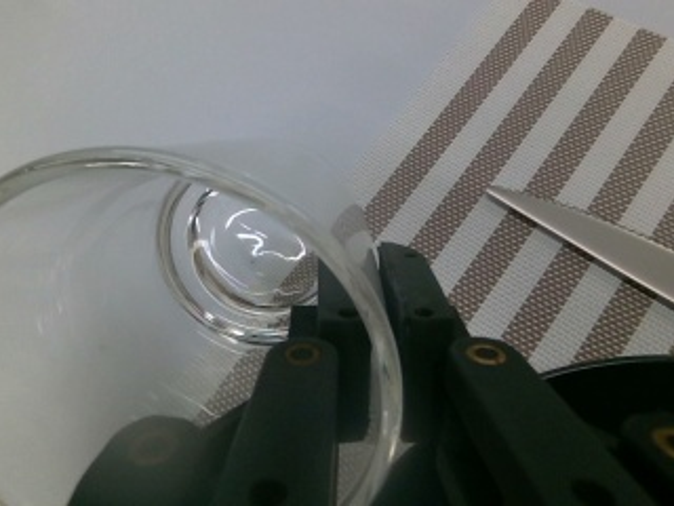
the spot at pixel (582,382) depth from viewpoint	11 centimeters.
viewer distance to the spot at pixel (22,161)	21 centimeters.
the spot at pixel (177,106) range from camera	21 centimeters.
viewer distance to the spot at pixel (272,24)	22 centimeters.
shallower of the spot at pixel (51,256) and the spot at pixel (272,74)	The spot at pixel (51,256).
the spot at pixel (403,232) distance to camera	18 centimeters.
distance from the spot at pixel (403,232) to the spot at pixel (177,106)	12 centimeters.
